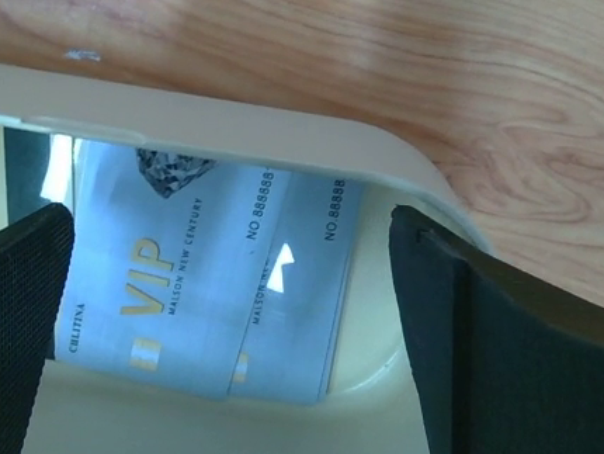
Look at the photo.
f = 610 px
Work out how far the gripper fingertips are from the whitish VIP card at [174, 217].
a. 0.023m
b. 0.046m
Answer: a
